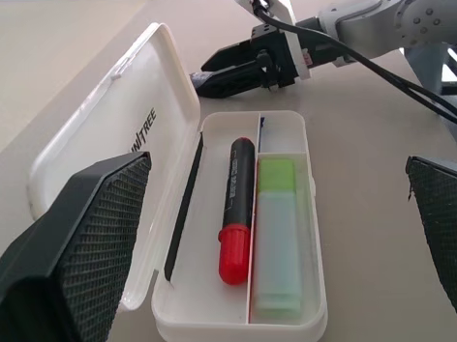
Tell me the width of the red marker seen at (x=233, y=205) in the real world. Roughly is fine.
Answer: Roughly 2 centimetres
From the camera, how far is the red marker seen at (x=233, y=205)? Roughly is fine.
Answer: Roughly 24 centimetres
